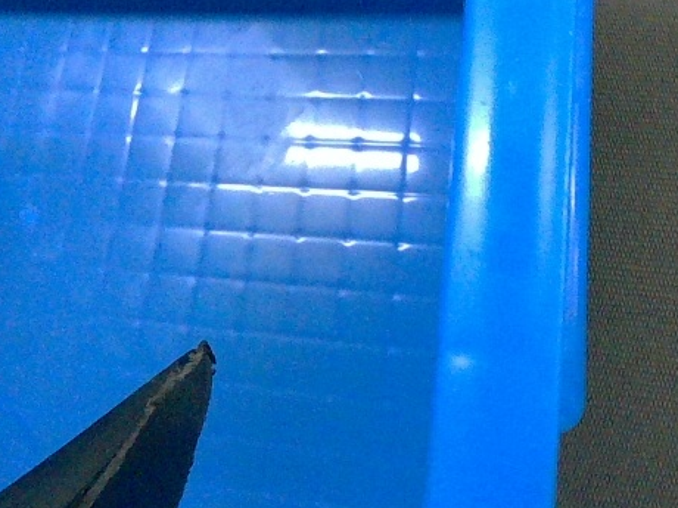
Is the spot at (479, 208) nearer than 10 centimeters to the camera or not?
Yes.

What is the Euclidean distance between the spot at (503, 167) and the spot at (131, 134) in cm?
23.7

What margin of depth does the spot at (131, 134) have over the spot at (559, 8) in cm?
20.1

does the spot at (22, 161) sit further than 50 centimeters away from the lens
No.

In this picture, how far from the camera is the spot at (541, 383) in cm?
7.0

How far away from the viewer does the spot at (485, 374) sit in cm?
7.1

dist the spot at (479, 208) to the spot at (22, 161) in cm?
27.2

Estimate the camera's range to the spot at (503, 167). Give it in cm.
7.5

